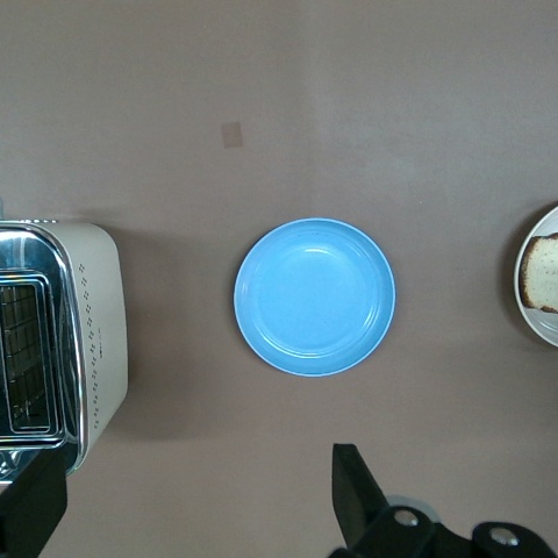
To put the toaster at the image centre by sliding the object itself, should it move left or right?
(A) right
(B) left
A
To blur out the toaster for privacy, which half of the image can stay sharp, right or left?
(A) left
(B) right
B
